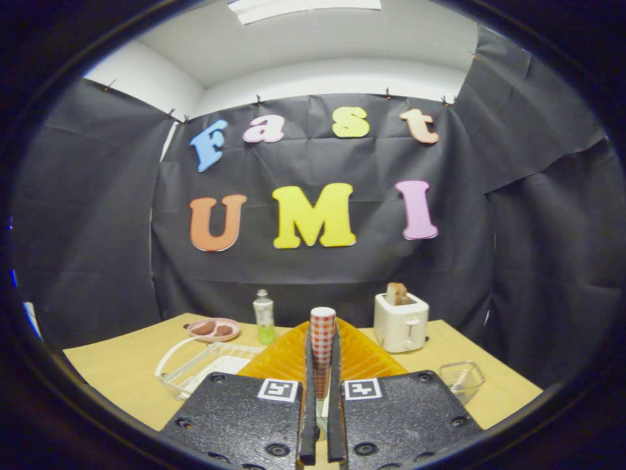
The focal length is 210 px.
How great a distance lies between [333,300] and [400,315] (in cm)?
35.9

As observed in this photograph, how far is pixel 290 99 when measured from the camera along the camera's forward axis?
0.896 metres

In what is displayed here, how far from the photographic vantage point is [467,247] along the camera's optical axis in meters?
0.734

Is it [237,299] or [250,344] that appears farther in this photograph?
[237,299]

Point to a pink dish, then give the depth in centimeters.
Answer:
(215, 329), 60.9 centimeters

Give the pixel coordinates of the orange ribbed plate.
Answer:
(365, 361)

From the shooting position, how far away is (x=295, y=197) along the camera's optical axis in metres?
0.844

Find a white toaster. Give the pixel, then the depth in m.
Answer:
(400, 324), 0.458 m

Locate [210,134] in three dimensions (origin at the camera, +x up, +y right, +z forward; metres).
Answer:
(0.633, -0.568, 0.927)

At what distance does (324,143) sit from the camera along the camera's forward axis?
2.794 ft

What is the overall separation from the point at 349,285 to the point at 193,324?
622 mm

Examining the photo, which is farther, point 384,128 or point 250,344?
point 384,128

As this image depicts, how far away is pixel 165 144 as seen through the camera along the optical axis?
0.889m

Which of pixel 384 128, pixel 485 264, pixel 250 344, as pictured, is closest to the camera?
pixel 250 344

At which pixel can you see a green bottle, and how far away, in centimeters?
(264, 316), 56.4 centimeters

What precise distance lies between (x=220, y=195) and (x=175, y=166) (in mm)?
408

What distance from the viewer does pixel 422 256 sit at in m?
0.769

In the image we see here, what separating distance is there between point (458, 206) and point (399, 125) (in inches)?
20.56

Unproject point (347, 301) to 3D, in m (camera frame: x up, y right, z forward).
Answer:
(-0.298, 0.135, 0.781)

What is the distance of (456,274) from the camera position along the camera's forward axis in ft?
2.415

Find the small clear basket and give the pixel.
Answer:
(462,379)

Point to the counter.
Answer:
[116,373]

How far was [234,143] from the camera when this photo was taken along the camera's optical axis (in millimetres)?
901
